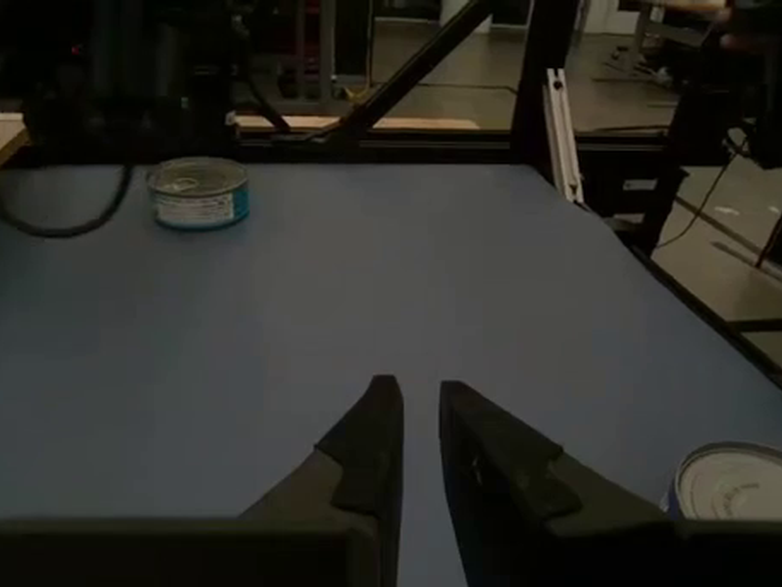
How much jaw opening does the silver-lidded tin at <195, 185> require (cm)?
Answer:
From the image, the width of the silver-lidded tin at <195, 185> is estimated at 7.6 centimeters.
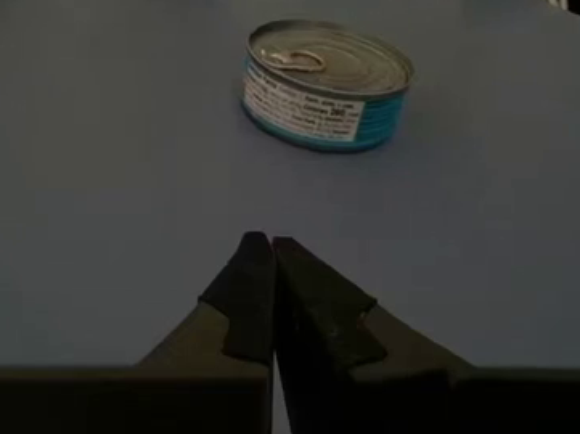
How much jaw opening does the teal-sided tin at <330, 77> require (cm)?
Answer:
From the image, the width of the teal-sided tin at <330, 77> is estimated at 7.8 centimeters.
